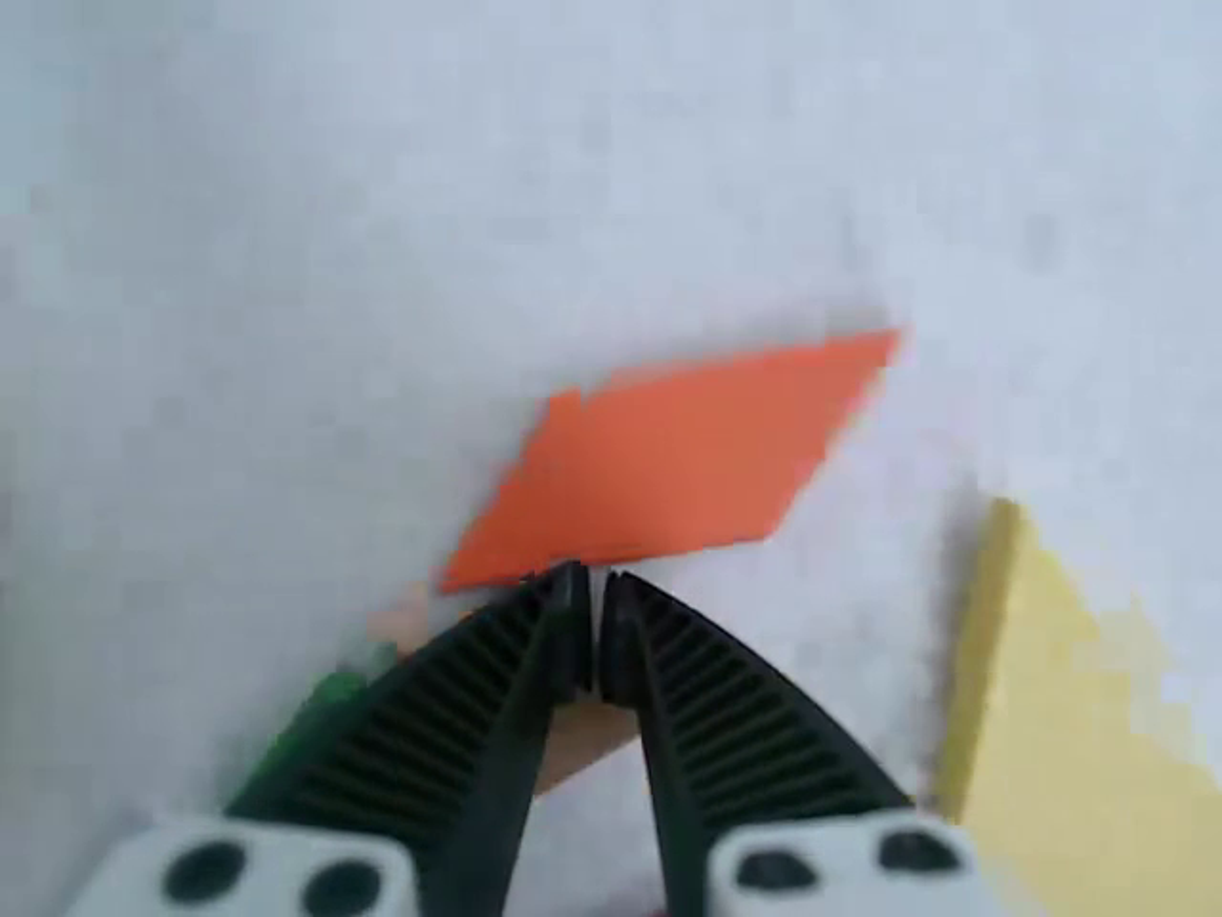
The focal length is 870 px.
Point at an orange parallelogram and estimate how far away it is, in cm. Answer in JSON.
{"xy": [669, 459], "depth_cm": 12.9}
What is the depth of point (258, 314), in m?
0.13
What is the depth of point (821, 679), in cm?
13.2
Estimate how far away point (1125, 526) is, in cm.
12.7
